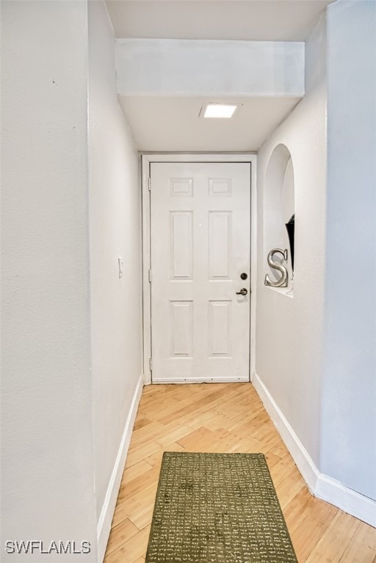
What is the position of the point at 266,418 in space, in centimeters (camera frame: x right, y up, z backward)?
(56, -99, -237)

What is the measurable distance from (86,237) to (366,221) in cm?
119

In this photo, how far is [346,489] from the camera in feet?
5.05

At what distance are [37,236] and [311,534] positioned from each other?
5.36 feet

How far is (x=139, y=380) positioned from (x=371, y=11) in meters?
2.68

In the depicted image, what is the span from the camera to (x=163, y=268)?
2922 mm

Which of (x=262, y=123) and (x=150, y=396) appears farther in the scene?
(x=150, y=396)

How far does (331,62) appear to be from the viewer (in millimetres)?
1495

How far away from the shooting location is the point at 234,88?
1.78m

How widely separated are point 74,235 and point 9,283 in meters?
0.28

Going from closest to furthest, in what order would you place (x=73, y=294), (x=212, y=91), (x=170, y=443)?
(x=73, y=294) < (x=212, y=91) < (x=170, y=443)

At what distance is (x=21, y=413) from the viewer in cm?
117

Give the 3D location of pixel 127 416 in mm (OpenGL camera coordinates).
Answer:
(-383, -852, -2094)

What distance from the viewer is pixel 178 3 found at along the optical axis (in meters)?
1.46

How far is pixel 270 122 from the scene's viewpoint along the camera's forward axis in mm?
2156

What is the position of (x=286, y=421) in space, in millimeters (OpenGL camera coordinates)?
(620, -883, -2080)

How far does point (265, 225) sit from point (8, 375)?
208cm

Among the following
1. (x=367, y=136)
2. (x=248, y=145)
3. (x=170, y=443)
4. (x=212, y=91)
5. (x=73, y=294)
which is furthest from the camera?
(x=248, y=145)

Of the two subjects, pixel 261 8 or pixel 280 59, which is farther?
pixel 280 59

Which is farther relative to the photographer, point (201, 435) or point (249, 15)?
point (201, 435)

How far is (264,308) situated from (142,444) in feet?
4.41

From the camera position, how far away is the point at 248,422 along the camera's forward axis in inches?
91.7

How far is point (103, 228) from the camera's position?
4.68 feet
